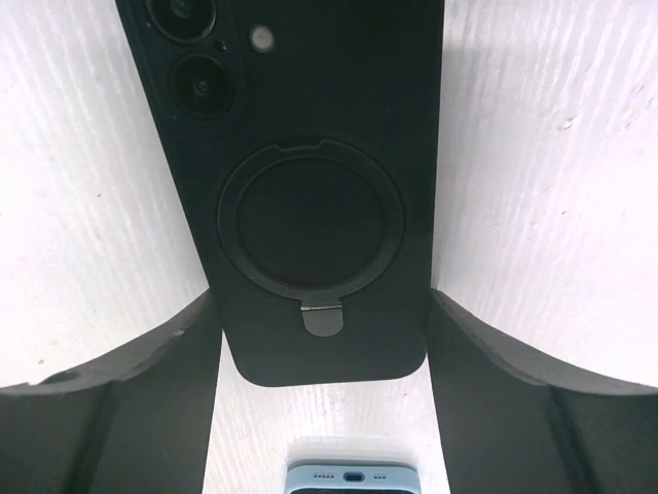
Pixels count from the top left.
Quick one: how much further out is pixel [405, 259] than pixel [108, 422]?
61 mm.
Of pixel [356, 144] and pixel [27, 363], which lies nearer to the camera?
Pixel [356, 144].
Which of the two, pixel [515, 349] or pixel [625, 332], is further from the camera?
Pixel [625, 332].
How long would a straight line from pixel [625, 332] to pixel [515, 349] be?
103 mm.
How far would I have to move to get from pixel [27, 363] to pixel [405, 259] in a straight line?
177 mm.
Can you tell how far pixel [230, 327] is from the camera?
141 mm.
